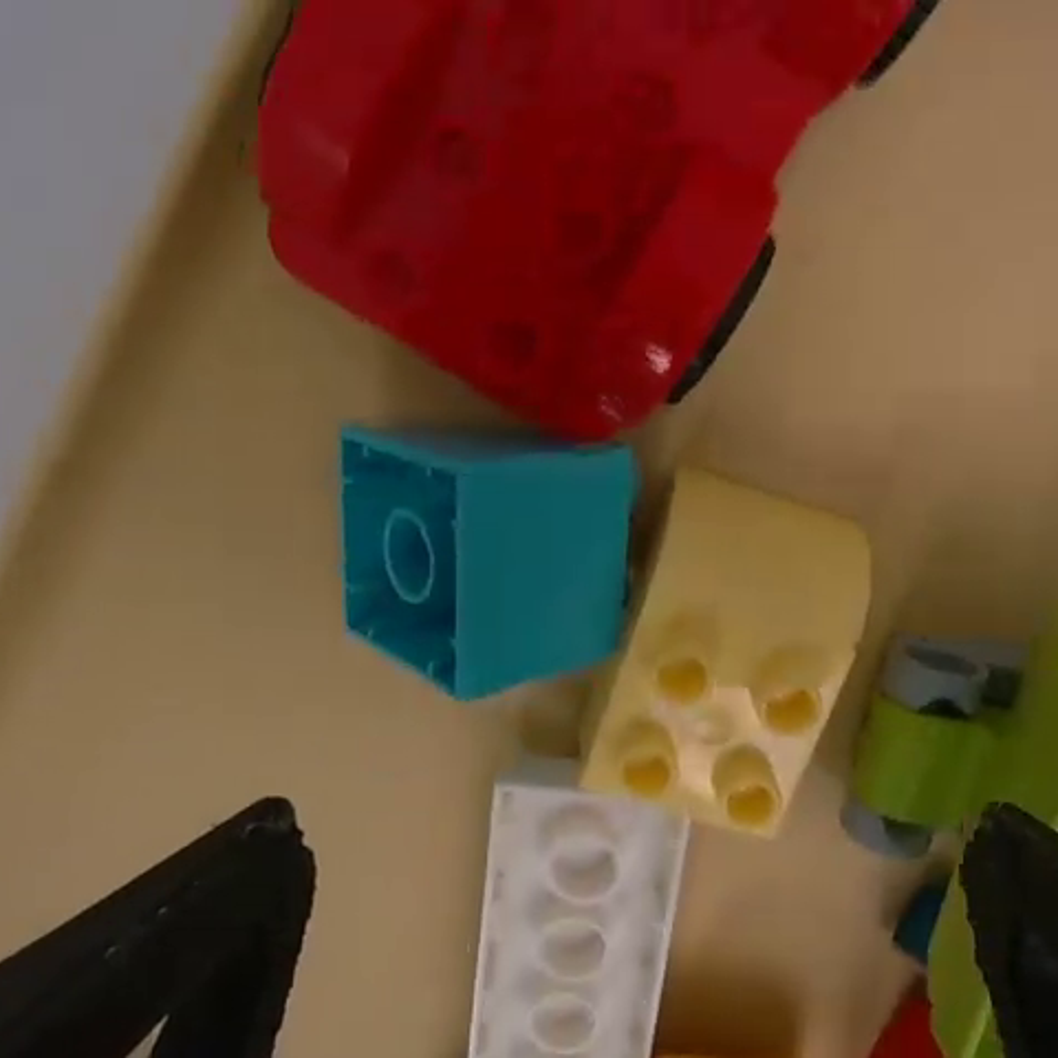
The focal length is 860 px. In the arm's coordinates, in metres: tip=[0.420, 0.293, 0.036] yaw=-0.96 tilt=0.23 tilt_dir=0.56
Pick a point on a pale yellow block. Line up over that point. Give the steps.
Pale yellow block: at (726, 649)
Spot straight below the gripper: (630, 718)
Error right in the image ≈ 0.015 m
Error up in the image ≈ 0.010 m
Image right, in the arm's axes = (cos(yaw), sin(yaw)) = (cos(-0.96), sin(-0.96)) = (0.574, -0.819)
Image up, in the arm's axes = (-sin(yaw), cos(yaw)) = (0.819, 0.574)
Move = error right × image right + error up × image up = 0.015 × (0.574, -0.819) + 0.010 × (0.819, 0.574) = (0.017, -0.007) m
New position = tip + move = (0.420, 0.293) + (0.017, -0.007) = (0.437, 0.286) m
Distance to move = √(0.017² + (-0.007)²) = 0.018 m
Lined up before the move (within 0.02 m)? 0.018 < 0.02, so yes
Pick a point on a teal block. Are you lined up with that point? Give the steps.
Teal block: at (490, 558)
Spot straight below the gripper: (630, 718)
Error right in the image ≈ -0.018 m
Error up in the image ≈ 0.027 m
Image right, in the arm's axes = (cos(yaw), sin(yaw)) = (cos(-0.96), sin(-0.96)) = (0.574, -0.819)
Image up, in the arm's axes = (-sin(yaw), cos(yaw)) = (0.819, 0.574)
Move = error right × image right + error up × image up = -0.018 × (0.574, -0.819) + 0.027 × (0.819, 0.574) = (0.012, 0.030) m
New position = tip + move = (0.420, 0.293) + (0.012, 0.030) = (0.432, 0.323) m
Distance to move = √(0.012² + 0.030²) = 0.032 m
Lined up (within 0.02 m)? 0.032 ≥ 0.02, so no
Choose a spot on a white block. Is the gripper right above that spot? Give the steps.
White block: at (578, 913)
Spot straight below the gripper: (630, 718)
Error right in the image ≈ -0.008 m
Error up in the image ≈ -0.043 m
Image right, in the arm's axes = (cos(yaw), sin(yaw)) = (cos(-0.96), sin(-0.96)) = (0.574, -0.819)
Image up, in the arm's axes = (-sin(yaw), cos(yaw)) = (0.819, 0.574)
Move = error right × image right + error up × image up = -0.008 × (0.574, -0.819) + (-0.043) × (0.819, 0.574) = (-0.040, -0.018) m
New position = tip + move = (0.420, 0.293) + (-0.040, -0.018) = (0.380, 0.275) m
Distance to move = √((-0.040)² + (-0.018)²) = 0.044 m
Lined up (within 0.02 m)? 0.044 ≥ 0.02, so no
